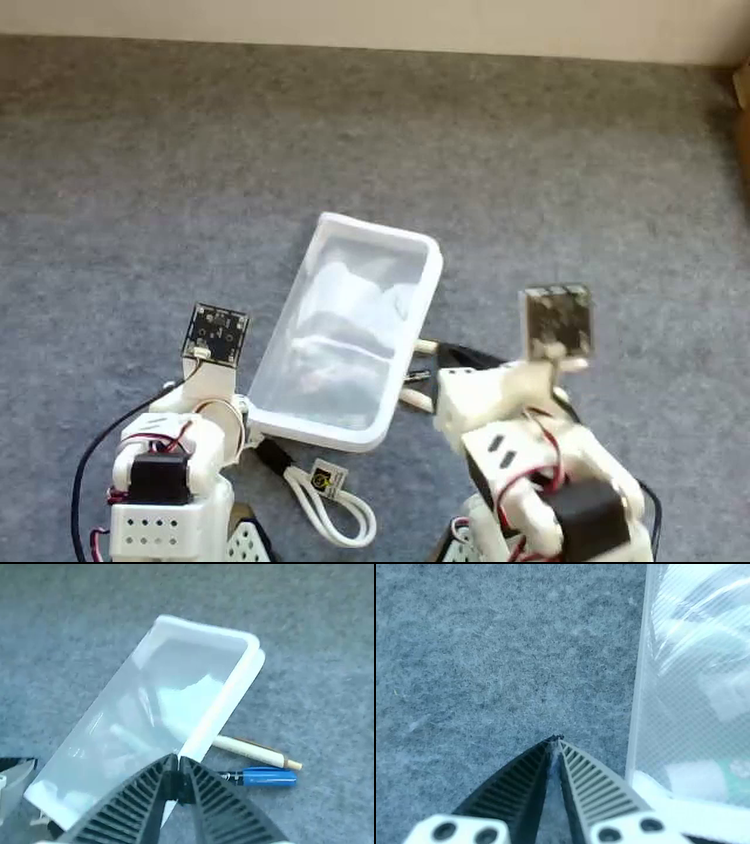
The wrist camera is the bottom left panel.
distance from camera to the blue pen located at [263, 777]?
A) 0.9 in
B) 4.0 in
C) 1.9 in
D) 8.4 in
D
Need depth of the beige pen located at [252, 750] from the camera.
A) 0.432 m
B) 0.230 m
B
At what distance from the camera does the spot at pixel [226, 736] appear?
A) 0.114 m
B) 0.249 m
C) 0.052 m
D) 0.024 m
B
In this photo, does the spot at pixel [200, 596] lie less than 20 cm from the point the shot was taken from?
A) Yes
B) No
B
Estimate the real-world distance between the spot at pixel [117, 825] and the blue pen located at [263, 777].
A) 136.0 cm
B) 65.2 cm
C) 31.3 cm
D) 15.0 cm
D
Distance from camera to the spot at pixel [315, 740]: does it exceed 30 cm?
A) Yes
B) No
B
